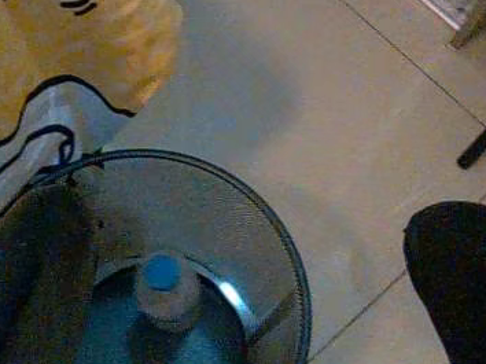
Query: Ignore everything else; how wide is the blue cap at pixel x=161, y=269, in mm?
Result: 32
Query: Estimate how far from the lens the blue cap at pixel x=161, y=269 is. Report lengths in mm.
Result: 502
